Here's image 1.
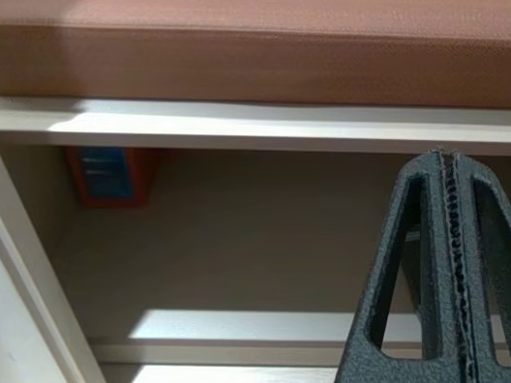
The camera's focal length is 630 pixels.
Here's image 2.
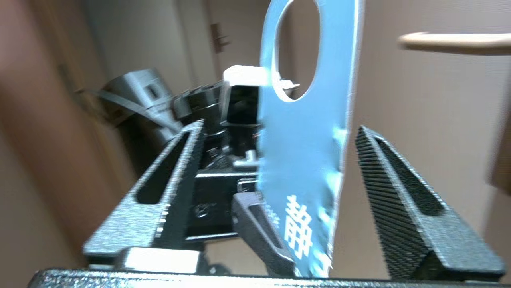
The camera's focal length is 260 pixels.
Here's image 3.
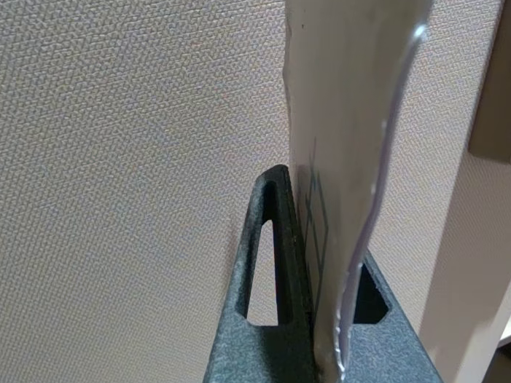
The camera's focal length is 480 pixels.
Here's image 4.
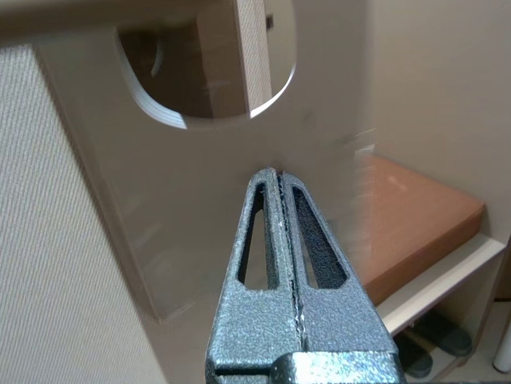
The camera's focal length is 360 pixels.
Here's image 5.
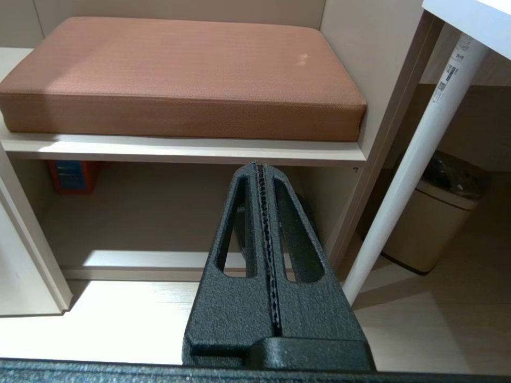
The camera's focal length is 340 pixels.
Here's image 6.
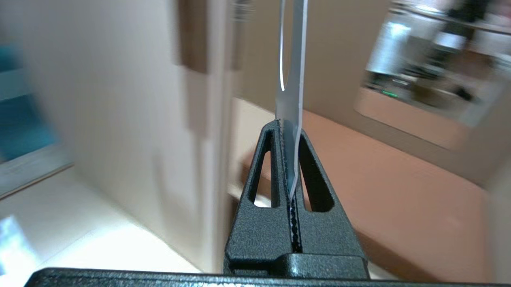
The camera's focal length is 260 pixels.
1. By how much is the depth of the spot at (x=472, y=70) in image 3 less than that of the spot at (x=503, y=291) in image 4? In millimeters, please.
960 mm
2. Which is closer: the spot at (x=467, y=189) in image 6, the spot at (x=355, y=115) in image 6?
the spot at (x=467, y=189) in image 6
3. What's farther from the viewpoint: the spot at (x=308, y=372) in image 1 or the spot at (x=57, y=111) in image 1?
the spot at (x=308, y=372) in image 1
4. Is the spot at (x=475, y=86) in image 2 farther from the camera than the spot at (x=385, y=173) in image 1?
no
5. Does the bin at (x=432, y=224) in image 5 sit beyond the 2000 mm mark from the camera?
no
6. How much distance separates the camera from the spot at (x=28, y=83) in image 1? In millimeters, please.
roughly 716 mm
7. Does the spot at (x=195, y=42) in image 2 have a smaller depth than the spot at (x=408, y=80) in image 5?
no
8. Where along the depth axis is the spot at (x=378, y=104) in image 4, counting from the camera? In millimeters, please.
roughly 959 mm
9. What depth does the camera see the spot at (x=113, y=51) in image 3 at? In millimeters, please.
roughly 136 mm
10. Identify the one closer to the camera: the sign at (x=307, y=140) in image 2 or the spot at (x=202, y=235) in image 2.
the sign at (x=307, y=140) in image 2
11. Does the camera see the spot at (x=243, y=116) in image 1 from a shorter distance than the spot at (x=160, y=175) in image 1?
yes
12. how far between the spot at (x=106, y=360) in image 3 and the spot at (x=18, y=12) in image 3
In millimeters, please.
roughly 140 mm
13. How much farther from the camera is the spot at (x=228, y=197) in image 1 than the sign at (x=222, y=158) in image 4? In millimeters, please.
966 mm
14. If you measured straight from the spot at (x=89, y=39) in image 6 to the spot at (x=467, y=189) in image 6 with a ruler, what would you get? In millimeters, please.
roughly 1175 mm
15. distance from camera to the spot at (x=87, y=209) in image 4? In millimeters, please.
roughly 163 mm
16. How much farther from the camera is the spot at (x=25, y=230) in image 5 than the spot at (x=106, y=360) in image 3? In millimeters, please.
406 mm
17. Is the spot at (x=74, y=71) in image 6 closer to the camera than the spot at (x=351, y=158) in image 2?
no
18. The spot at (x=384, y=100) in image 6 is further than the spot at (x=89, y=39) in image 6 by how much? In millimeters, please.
roughly 251 mm
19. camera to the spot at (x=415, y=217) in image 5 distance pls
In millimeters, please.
roughly 913 mm
